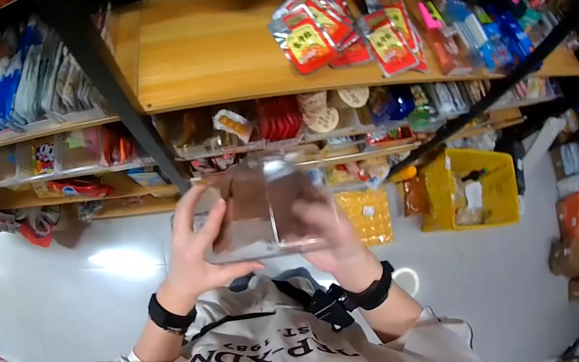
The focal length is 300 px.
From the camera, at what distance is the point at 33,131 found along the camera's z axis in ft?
1.251

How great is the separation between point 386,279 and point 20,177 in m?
0.830

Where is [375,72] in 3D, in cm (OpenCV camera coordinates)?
(16.7, -19.6, 51.6)

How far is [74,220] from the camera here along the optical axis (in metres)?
1.057

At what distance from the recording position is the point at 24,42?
0.356 meters

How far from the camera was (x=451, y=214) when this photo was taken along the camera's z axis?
122.8 centimetres

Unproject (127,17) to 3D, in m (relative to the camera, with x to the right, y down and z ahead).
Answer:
(-0.318, -0.333, 0.473)

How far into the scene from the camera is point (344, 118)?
74.8 centimetres

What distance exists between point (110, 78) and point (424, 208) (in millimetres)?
1535

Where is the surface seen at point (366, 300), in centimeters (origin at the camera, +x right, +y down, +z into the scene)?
(9.7, 14.2, 33.0)

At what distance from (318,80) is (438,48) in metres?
0.298

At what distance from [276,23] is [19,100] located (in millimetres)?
494

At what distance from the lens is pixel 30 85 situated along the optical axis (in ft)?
1.124

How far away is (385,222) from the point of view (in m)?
1.384

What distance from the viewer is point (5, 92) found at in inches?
12.93

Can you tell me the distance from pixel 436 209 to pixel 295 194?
4.469ft

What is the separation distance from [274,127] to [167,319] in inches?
15.66

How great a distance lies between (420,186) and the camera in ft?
4.832
